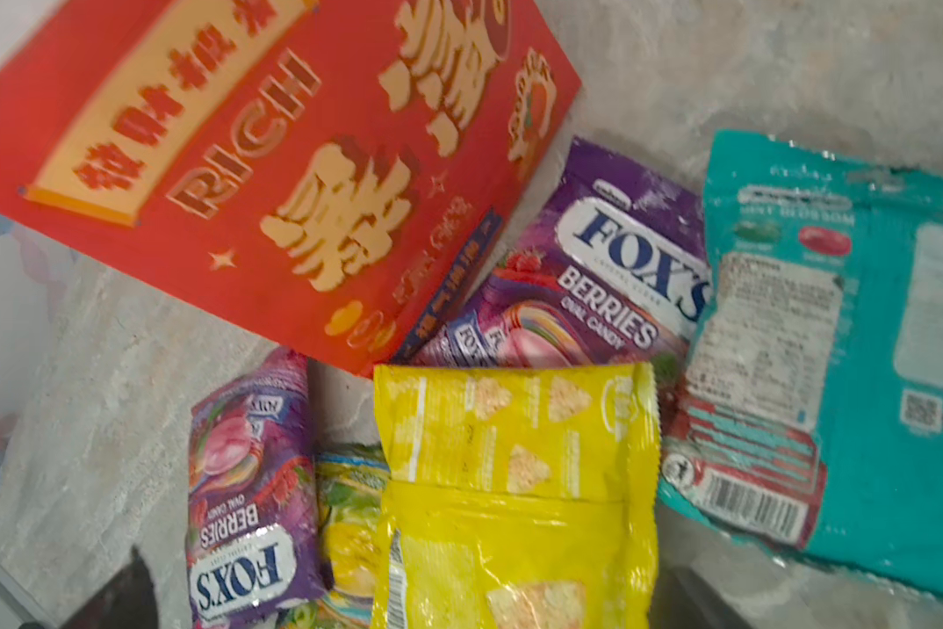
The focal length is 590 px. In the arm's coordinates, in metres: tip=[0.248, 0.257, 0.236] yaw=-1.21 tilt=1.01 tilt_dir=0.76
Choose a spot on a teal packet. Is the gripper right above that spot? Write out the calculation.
Teal packet: at (886, 354)
Spot straight below the gripper: (664, 563)
Gap right in the picture ≈ 0.097 m
Gap up in the picture ≈ 0.067 m
Picture right, in the arm's axes = (cos(yaw), sin(yaw)) = (cos(-1.21), sin(-1.21)) = (0.353, -0.936)
Picture up, in the arm's axes = (-sin(yaw), cos(yaw)) = (0.936, 0.353)
Move = gap right × picture right + gap up × picture up = 0.097 × (0.353, -0.936) + 0.067 × (0.936, 0.353) = (0.097, -0.067) m
Target = tip + move = (0.248, 0.257) + (0.097, -0.067) = (0.345, 0.190) m
Length of the move = √(0.097² + (-0.067)²) = 0.118 m
Lined up (within 0.02 m)? 0.118 ≥ 0.02, so no
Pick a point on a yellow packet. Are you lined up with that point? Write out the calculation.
Yellow packet: at (523, 456)
Spot straight below the gripper: (664, 563)
Gap right in the picture ≈ -0.040 m
Gap up in the picture ≈ 0.041 m
Picture right, in the arm's axes = (cos(yaw), sin(yaw)) = (cos(-1.21), sin(-1.21)) = (0.353, -0.936)
Picture up, in the arm's axes = (-sin(yaw), cos(yaw)) = (0.936, 0.353)
Move = gap right × picture right + gap up × picture up = -0.040 × (0.353, -0.936) + 0.041 × (0.936, 0.353) = (0.024, 0.052) m
Target = tip + move = (0.248, 0.257) + (0.024, 0.052) = (0.272, 0.309) m
Length of the move = √(0.024² + 0.052²) = 0.057 m
Lined up (within 0.02 m)? 0.057 ≥ 0.02, so no
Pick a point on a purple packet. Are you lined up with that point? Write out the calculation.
Purple packet: at (254, 562)
Spot straight below the gripper: (664, 563)
Gap right in the picture ≈ -0.217 m
Gap up in the picture ≈ 0.002 m
Picture right, in the arm's axes = (cos(yaw), sin(yaw)) = (cos(-1.21), sin(-1.21)) = (0.353, -0.936)
Picture up, in the arm's axes = (-sin(yaw), cos(yaw)) = (0.936, 0.353)
Move = gap right × picture right + gap up × picture up = -0.217 × (0.353, -0.936) + 0.002 × (0.936, 0.353) = (-0.075, 0.204) m
Target = tip + move = (0.248, 0.257) + (-0.075, 0.204) = (0.173, 0.461) m
Length of the move = √((-0.075)² + 0.204²) = 0.217 m
Lined up (within 0.02 m)? 0.217 ≥ 0.02, so no
